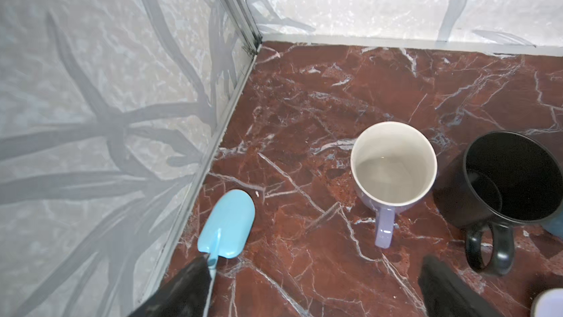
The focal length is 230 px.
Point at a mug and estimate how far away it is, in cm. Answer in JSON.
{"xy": [500, 188], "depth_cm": 27.6}
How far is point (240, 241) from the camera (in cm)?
30.4
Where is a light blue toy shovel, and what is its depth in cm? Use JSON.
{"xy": [227, 226], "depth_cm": 31.1}
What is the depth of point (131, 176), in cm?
32.2
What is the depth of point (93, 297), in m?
0.297
